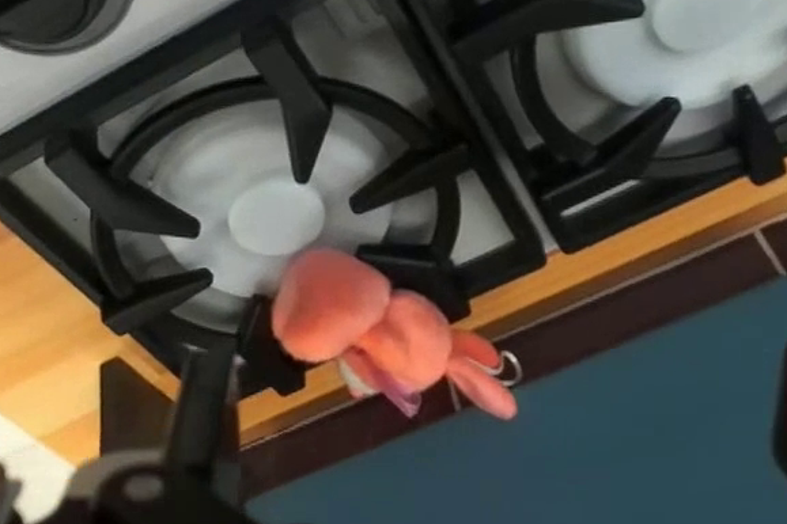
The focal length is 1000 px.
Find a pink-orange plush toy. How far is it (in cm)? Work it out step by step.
Pixel: (364, 325)
Endpoints: (280, 281), (512, 418)
Apparent size = sqrt((512 - 280)^2 + (418 - 281)^2) = 269 px
Physical size ≈ 8.6 cm
Depth = focal length * physical size / apparent size = 1000 * 8.6 / 269 = 32.0 cm
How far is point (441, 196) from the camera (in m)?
0.31
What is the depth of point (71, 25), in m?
0.25
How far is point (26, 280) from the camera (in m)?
0.35
